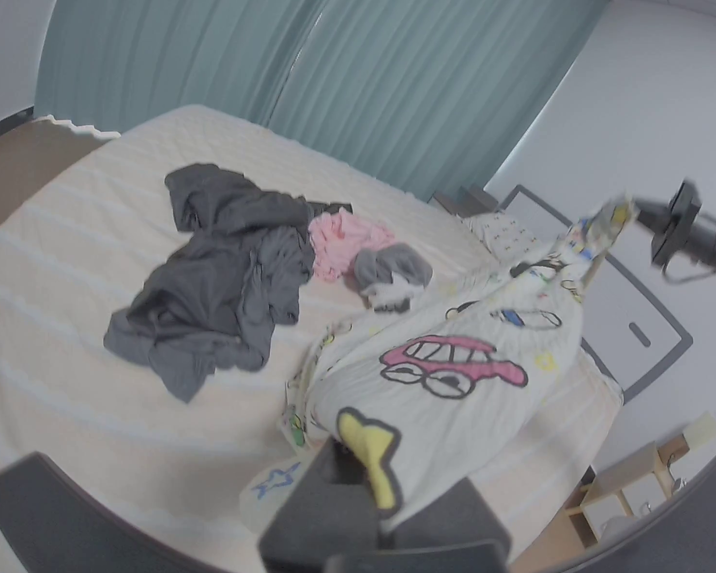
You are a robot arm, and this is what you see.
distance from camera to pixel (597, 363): 36.0in
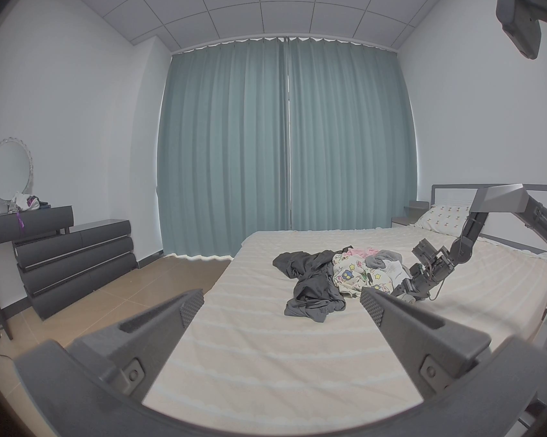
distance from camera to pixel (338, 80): 60.3in
